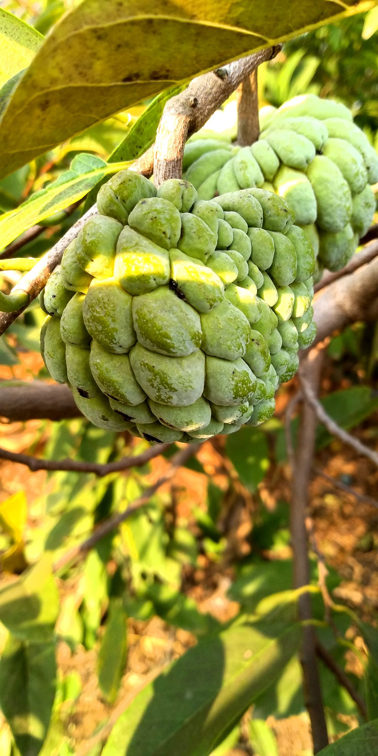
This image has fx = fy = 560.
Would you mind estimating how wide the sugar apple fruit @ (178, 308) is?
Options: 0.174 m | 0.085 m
0.085 m
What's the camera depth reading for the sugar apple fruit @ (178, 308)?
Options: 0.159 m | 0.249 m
0.159 m
